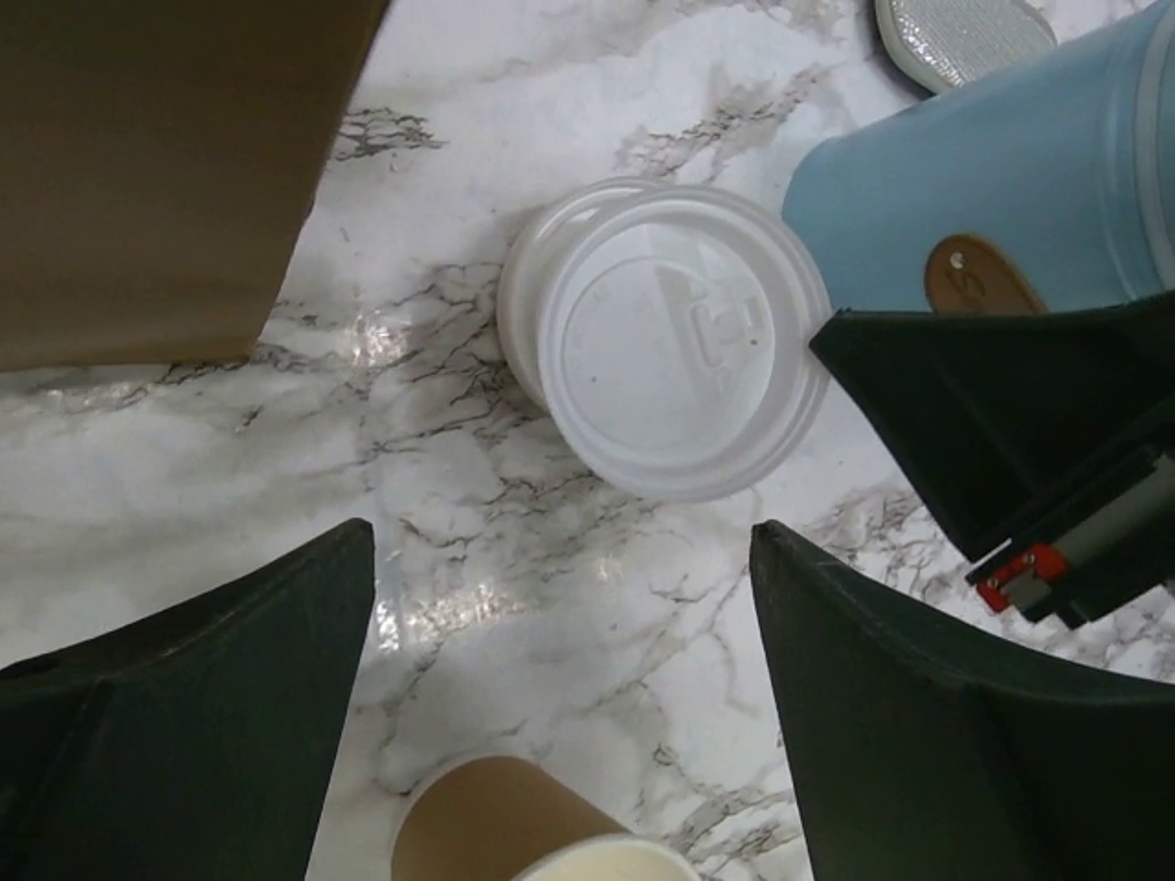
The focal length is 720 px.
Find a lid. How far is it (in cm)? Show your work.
Location: (687, 303)
Edge pixels: (675, 500), (690, 188)
Size in pixels = sqrt((690 - 675)^2 + (500 - 188)^2) = 312 px
Actual size ≈ 9.4 cm
Depth = focal length * actual size / size in pixels = 720 * 9.4 / 312 = 21.7 cm
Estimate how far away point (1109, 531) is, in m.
0.147
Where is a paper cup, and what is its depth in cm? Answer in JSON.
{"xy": [496, 817], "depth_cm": 21.3}
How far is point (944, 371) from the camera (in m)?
0.188
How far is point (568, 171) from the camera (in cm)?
27.7
